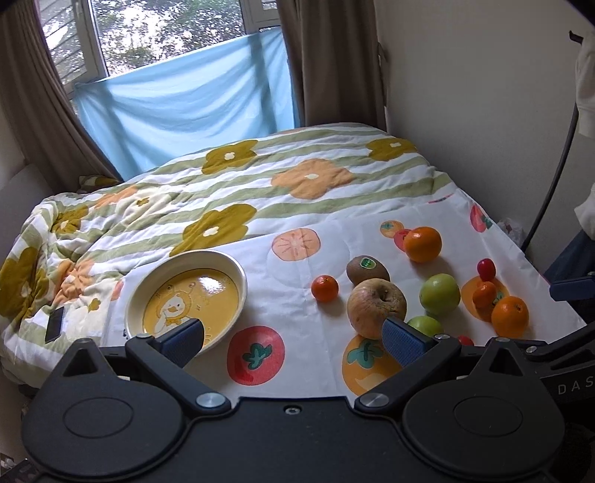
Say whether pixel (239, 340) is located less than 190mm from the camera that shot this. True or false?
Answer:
false
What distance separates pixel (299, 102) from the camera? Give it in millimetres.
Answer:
Its depth is about 1428mm.
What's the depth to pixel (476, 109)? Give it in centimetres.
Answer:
Maybe 75.3cm.
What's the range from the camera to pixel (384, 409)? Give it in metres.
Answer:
0.055m or so.
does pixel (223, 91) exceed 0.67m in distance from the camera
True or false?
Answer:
true
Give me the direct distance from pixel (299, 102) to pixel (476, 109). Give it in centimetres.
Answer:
The distance is about 99.4cm.
